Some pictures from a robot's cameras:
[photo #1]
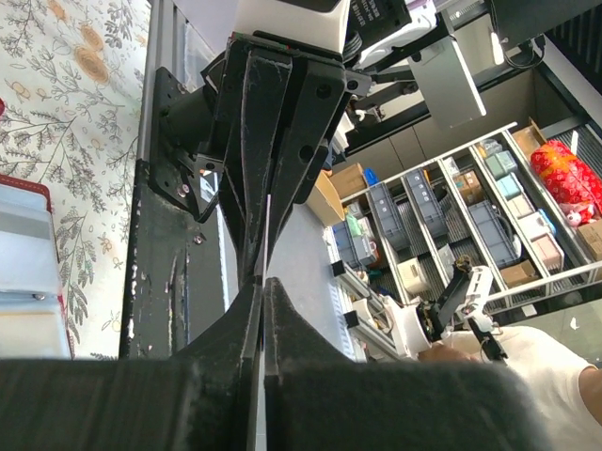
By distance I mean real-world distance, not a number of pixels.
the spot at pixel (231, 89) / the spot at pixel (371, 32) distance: 11.7 cm.
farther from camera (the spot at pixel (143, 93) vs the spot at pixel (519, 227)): The spot at pixel (519, 227).
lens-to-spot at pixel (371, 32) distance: 27.3 cm.
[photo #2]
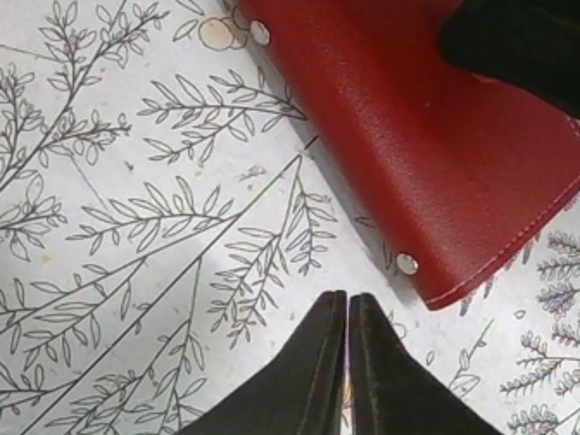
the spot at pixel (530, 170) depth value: 21.2 cm.
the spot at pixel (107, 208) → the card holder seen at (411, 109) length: 8.3 cm.
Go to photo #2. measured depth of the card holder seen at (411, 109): 19.9 cm.
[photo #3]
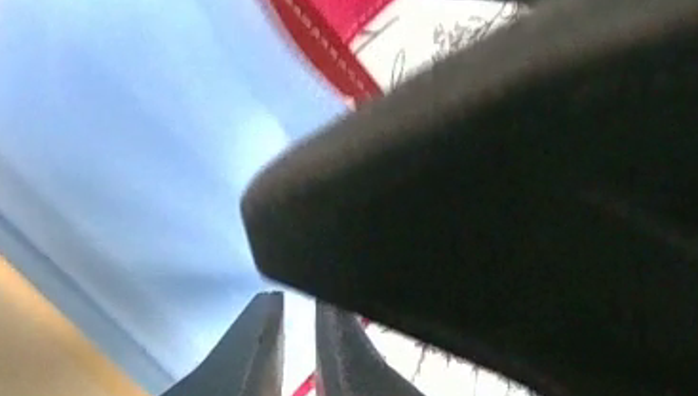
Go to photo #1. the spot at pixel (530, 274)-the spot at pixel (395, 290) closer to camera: The spot at pixel (530, 274).
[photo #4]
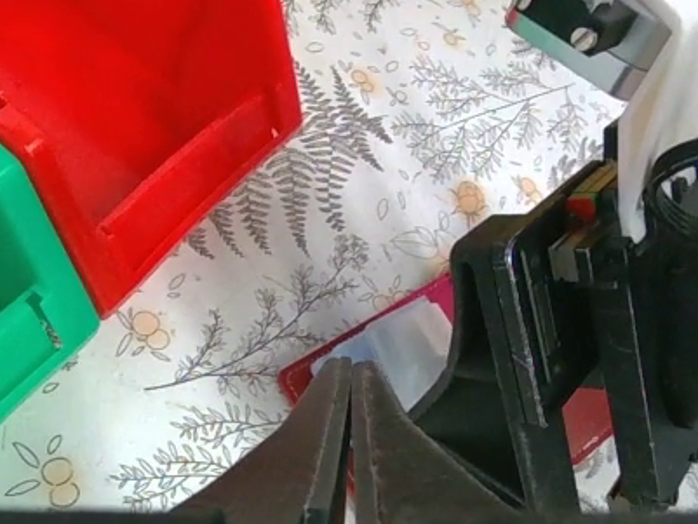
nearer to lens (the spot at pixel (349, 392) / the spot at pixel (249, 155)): The spot at pixel (349, 392).
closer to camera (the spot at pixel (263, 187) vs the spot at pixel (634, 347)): The spot at pixel (634, 347).
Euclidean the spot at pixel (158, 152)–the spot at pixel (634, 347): 20.5 cm.
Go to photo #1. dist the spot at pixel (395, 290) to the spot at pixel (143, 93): 365.5 cm.
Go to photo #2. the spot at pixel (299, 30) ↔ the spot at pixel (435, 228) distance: 6.4 cm.
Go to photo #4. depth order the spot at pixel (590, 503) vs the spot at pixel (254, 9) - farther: The spot at pixel (590, 503).
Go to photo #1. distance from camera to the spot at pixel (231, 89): 21.4 cm.
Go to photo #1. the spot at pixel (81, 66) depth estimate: 36.2 cm.
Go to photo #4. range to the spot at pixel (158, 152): 30.7 cm.
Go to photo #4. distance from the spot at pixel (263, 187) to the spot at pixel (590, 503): 20.7 cm.
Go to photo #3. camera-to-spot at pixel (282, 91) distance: 15.7 cm.
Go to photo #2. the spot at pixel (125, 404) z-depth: 18.4 cm.
